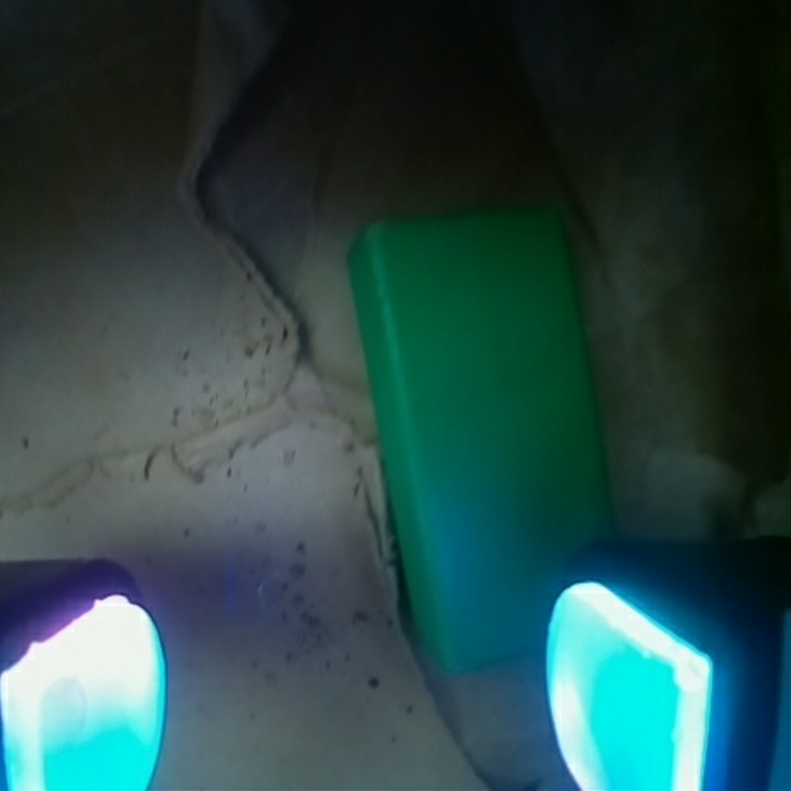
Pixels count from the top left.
<question>how wide the green block is?</question>
<answer>1.2 in</answer>
<question>The green block, length end to end?</question>
<answer>2.4 in</answer>
